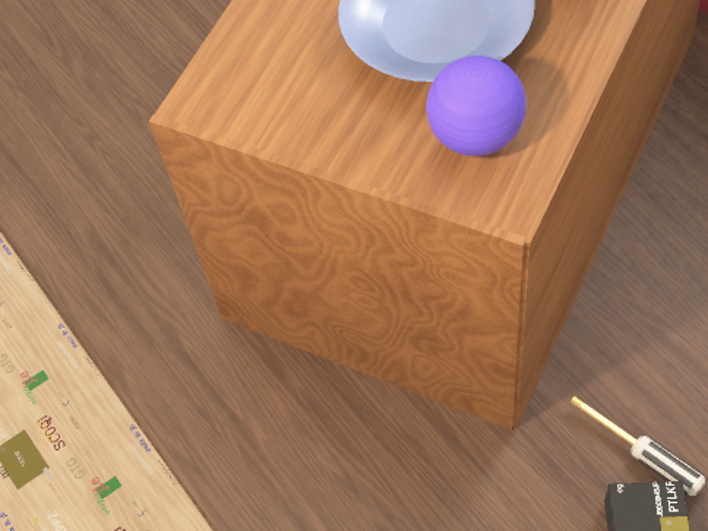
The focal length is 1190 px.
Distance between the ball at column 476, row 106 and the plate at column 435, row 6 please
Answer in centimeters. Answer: 15.6cm
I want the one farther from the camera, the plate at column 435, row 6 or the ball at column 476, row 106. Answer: the plate
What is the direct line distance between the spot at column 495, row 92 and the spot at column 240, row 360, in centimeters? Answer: 41.9cm
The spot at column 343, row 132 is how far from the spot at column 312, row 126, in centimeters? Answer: 2.3cm
